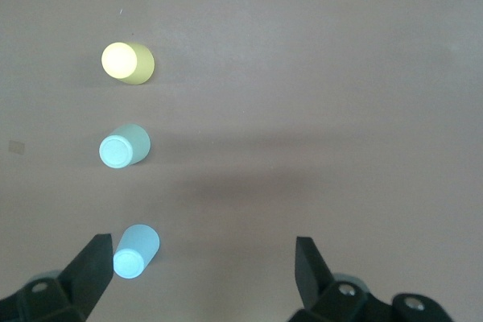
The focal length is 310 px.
> In camera terms, does the TCP go up or down to point at the yellow cup seen at (127,63)?
Up
> Project the fingertip-to-yellow cup seen at (127,63) vector onto the approach axis: how long is it?
346 mm
> What offset, measured in the gripper's frame, separates the fingertips from the blue cup seen at (135,251)?
Left by 141 mm, down by 187 mm, forward by 343 mm
> Are my finger tips less than 600 mm off from the mint cup seen at (124,147)?
Yes
> Should the hand be moved left or right to match up with the yellow cup seen at (127,63)?
Left
